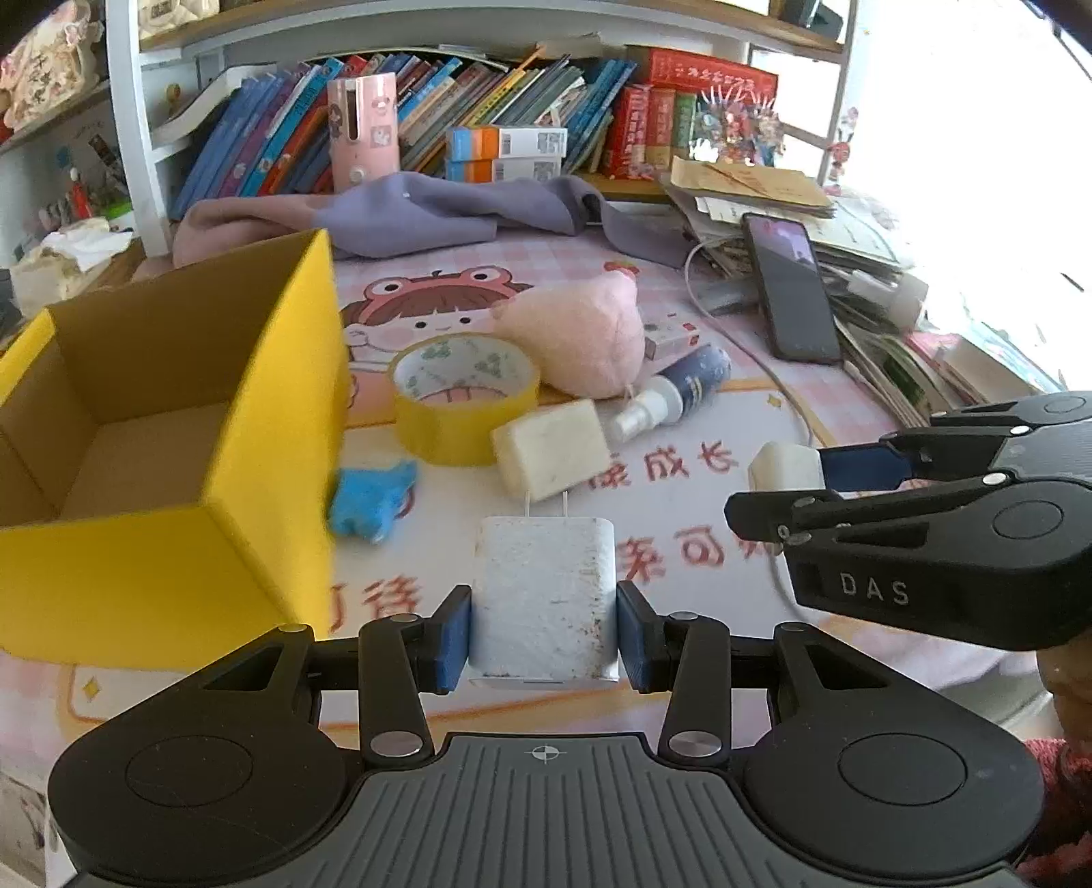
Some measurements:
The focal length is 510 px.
Someone sees this photo reflected in a mirror. Which half, right or left, should they look at to find the corrugated yellow box @ 172,414?
right
If something struck the corrugated yellow box @ 172,414 on its left as seen in the photo, would the corrugated yellow box @ 172,414 move toward the middle or the edge of the frame?
the middle
